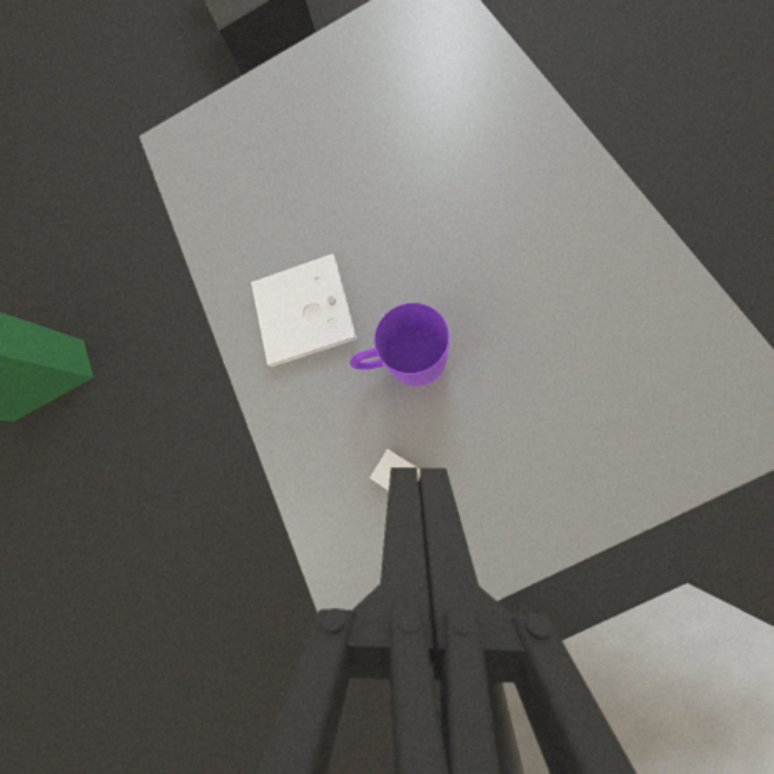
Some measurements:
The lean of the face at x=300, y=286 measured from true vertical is 90°.
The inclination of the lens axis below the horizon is 75°.
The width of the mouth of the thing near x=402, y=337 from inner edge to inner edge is 78 mm.
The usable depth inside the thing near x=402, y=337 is 70 mm.
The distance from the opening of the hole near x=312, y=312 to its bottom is 5 mm.
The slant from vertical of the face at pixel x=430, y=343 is 89°.
